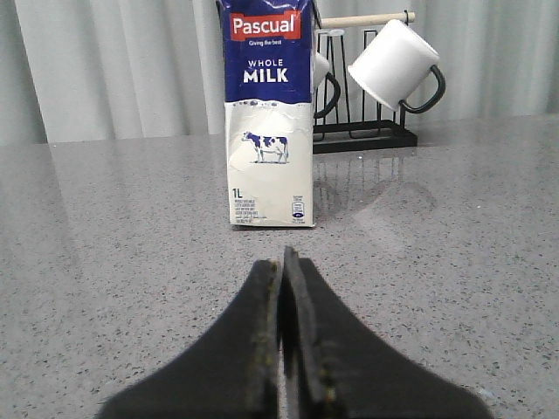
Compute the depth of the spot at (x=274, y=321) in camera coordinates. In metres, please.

0.087 m

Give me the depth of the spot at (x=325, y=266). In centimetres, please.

31.9 cm

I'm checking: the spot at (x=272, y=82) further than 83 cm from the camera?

nope

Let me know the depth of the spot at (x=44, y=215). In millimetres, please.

453 mm

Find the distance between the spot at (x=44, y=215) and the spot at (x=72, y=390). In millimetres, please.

282 mm

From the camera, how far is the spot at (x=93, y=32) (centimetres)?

73.5 cm

